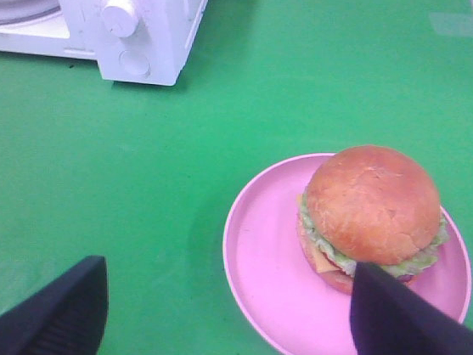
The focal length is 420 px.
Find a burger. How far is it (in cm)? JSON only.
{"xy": [371, 214], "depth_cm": 28.6}
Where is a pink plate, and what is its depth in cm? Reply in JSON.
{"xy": [276, 279], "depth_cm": 34.8}
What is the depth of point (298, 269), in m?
0.353
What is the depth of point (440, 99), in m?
0.493
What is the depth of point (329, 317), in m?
0.328
